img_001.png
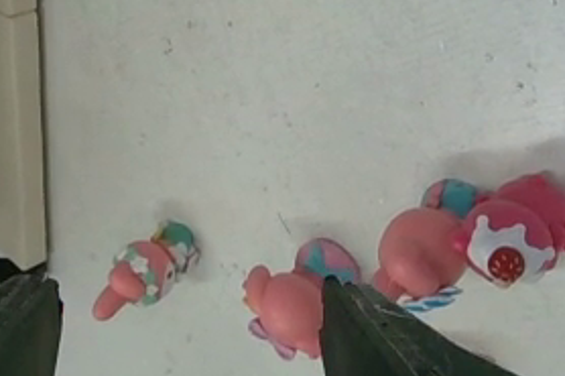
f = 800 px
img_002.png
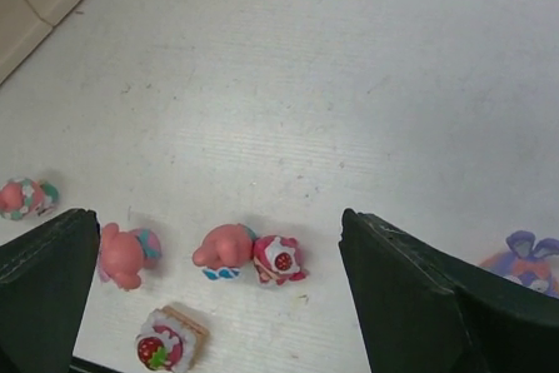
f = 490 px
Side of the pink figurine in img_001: right.
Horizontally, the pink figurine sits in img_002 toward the left.
